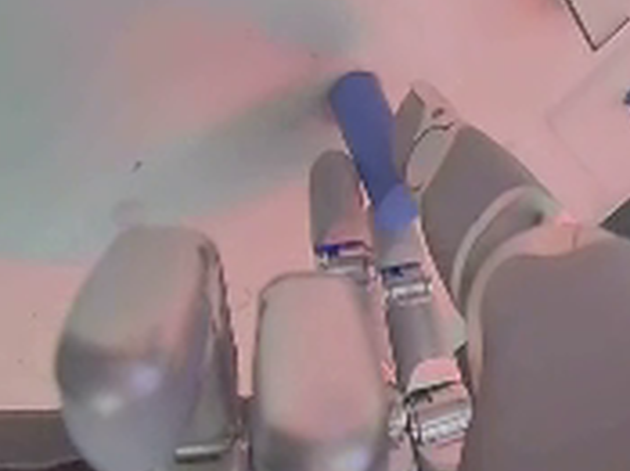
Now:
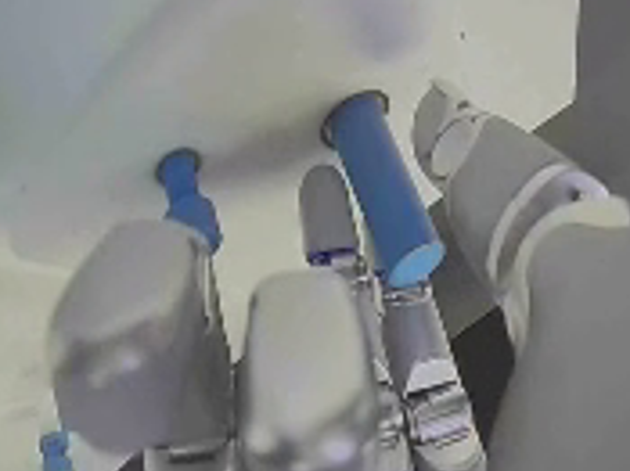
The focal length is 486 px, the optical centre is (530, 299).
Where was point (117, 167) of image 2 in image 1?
[601, 89]
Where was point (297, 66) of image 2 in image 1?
out of view
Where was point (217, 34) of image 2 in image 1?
out of view
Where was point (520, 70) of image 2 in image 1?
out of view
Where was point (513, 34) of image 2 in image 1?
out of view
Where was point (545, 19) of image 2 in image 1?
out of view
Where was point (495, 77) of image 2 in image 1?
out of view
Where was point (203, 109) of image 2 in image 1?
out of view
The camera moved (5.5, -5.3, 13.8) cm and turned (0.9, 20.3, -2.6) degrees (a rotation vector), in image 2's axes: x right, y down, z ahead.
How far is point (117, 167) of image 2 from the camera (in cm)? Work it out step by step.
Same point in image 1: (601, 89)
Lens distortion: too large to triangulate
Estimated depth ≈ 8.8 cm
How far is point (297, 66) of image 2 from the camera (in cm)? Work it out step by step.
Same point in image 1: out of view, so can't triangulate
Estimated depth ≈ 10.7 cm
